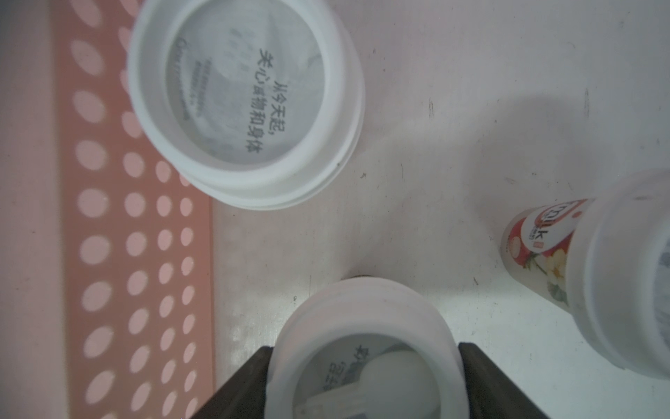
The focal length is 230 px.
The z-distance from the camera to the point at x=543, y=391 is 15 cm.
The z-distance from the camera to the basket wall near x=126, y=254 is 8 cm.
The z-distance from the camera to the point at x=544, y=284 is 12 cm.
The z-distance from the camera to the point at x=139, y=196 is 9 cm.
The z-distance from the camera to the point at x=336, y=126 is 7 cm.
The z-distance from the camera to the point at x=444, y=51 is 15 cm.
